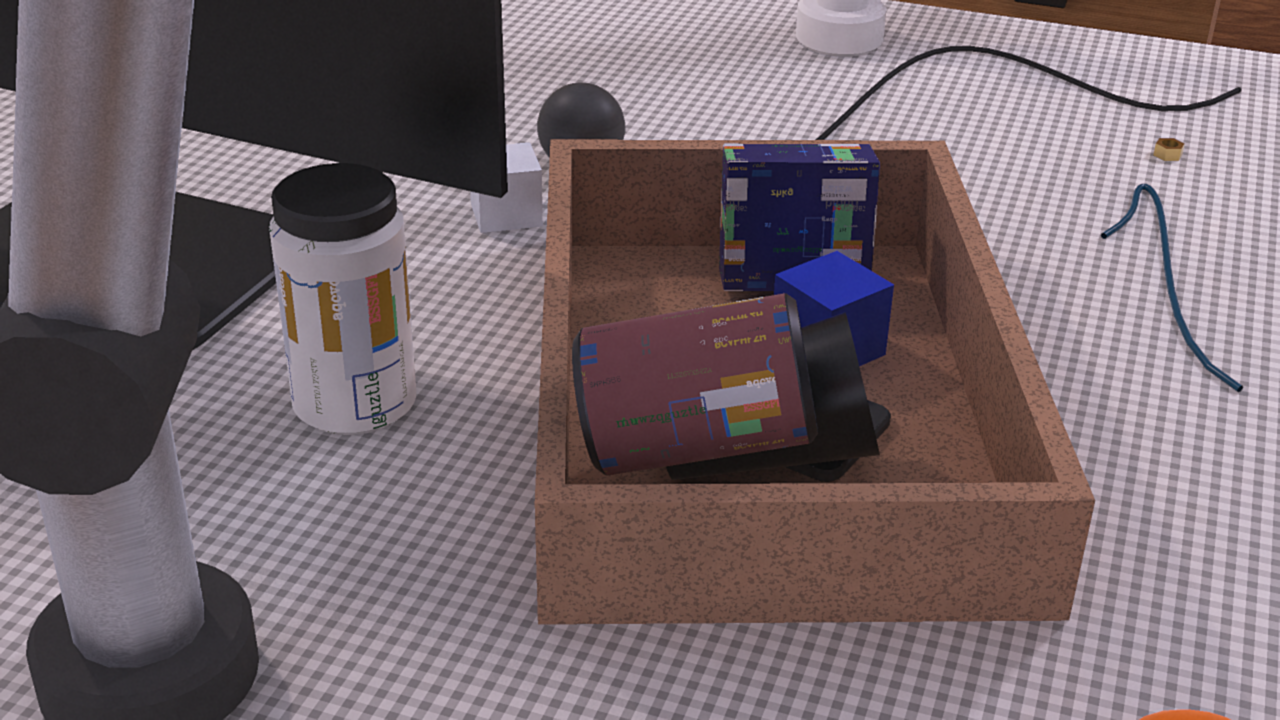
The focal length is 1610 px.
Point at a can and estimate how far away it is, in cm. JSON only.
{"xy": [693, 385], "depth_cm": 75.7}
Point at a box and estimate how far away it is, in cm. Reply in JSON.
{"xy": [794, 208], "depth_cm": 100.7}
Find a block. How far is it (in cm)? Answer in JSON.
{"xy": [518, 198], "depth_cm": 109.8}
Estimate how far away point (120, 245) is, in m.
0.59
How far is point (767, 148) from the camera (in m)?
1.02
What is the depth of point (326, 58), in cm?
90.6
